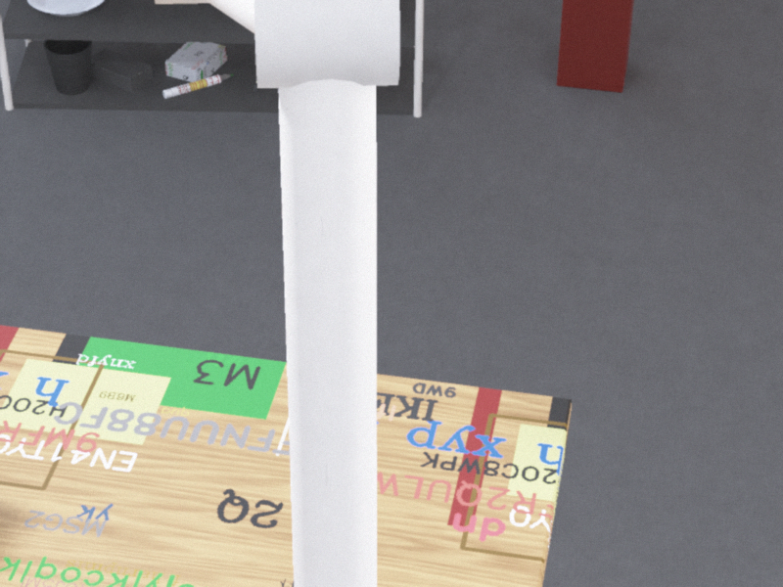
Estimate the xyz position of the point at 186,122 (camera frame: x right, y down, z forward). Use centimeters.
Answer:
(-35.8, -29.8, 331.1)

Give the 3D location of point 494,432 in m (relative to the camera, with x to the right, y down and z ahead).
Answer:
(0.077, 0.104, 1.421)

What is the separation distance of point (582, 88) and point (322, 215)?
8.721ft

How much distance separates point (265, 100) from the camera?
335.1 cm

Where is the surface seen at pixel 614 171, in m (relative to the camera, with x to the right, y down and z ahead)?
(0.376, -0.206, 3.206)

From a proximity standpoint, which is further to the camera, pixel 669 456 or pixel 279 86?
pixel 669 456

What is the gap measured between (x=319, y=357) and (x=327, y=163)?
9.6 centimetres

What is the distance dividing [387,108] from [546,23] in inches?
17.17

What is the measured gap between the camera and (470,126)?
331.0cm

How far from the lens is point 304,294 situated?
821 millimetres

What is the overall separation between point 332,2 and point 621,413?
2.030 meters

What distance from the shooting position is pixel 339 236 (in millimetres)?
803

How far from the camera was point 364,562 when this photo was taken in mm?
903

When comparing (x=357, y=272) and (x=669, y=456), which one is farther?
(x=669, y=456)

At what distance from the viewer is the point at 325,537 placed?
0.887m

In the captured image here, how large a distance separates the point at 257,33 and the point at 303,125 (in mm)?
49

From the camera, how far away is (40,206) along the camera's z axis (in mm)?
3110

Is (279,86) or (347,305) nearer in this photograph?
(279,86)

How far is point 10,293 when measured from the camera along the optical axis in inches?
115.37

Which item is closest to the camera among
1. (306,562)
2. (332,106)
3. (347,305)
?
(332,106)

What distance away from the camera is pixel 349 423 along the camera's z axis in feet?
2.805

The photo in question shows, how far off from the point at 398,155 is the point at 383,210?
16.5 cm

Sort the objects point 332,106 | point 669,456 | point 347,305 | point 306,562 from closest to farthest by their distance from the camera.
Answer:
point 332,106
point 347,305
point 306,562
point 669,456
